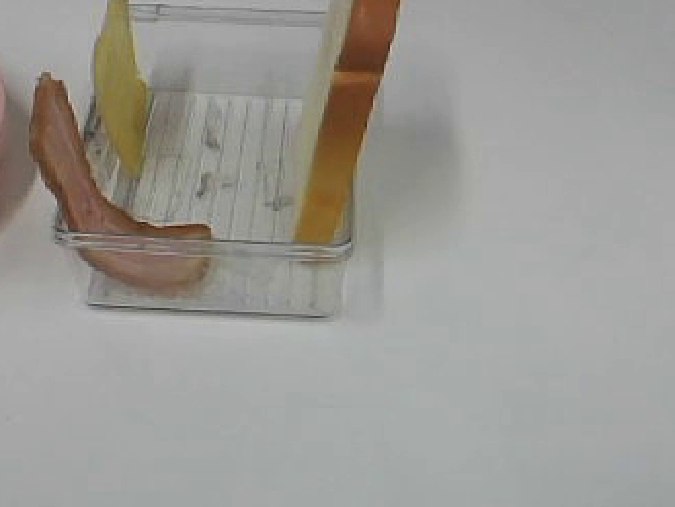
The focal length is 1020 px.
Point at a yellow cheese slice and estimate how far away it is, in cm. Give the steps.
Pixel: (117, 85)
Endpoints: (108, 2), (132, 174)
Size in pixels = sqrt((132 - 108)^2 + (174 - 2)^2) = 174 px
Physical size ≈ 8.5 cm
Distance from the camera = focal length * physical size / size in pixels = 1020 * 8.5 / 174 = 49.8 cm
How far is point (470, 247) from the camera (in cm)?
51.2
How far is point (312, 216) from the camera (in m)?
0.47
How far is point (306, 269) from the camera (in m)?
0.46
